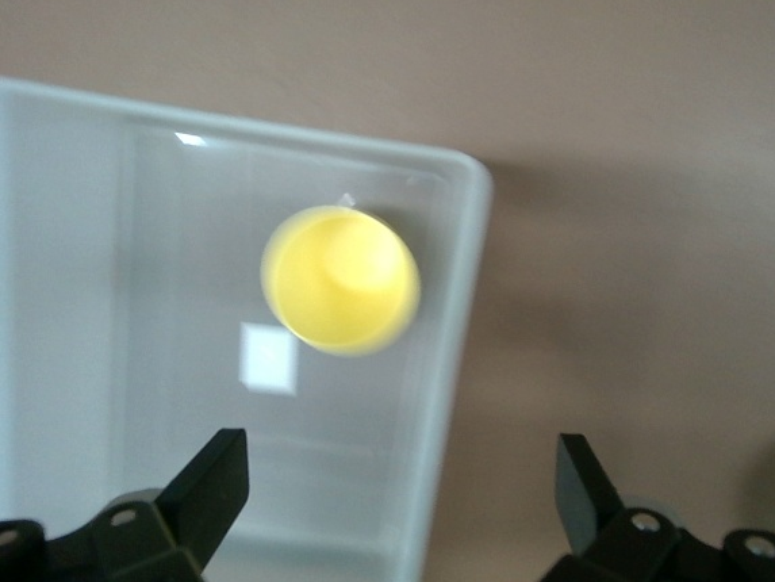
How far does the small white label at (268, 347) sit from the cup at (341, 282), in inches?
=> About 3 inches apart.
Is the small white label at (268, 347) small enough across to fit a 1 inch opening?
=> No.
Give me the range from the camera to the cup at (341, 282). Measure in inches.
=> Its depth is about 14 inches.
